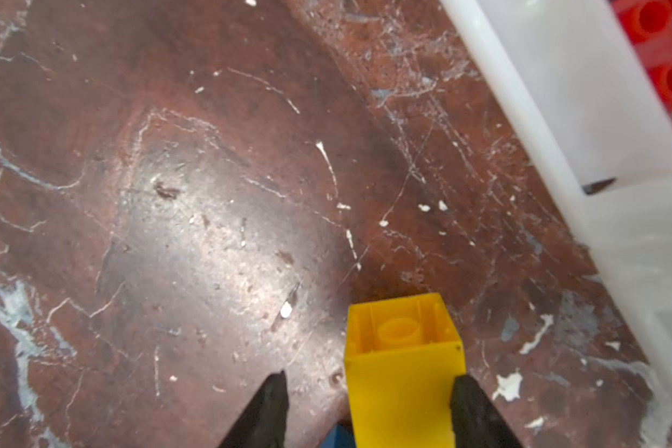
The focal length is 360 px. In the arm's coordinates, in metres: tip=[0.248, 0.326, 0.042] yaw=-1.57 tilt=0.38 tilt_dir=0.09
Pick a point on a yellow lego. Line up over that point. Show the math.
Yellow lego: pixel (400, 406)
Spot straight below the gripper: (368, 384)
Offset right in the picture ≈ 0.008 m
Offset up in the picture ≈ -0.005 m
Picture right, in the arm's axes = (cos(yaw), sin(yaw)) = (cos(-1.57), sin(-1.57)) = (0.001, -1.000)
Picture up, in the arm's axes = (-sin(yaw), cos(yaw)) = (1.000, 0.001)
Move = offset right × picture right + offset up × picture up = 0.008 × (0.001, -1.000) + (-0.005) × (1.000, 0.001) = (-0.005, -0.008) m
Target = tip + move = (0.248, 0.326) + (-0.005, -0.008) = (0.243, 0.318) m
Distance to move = √((-0.005)² + (-0.008)²) = 0.009 m
Lined up before moving (within 0.02 m)? 0.009 < 0.02, so yes
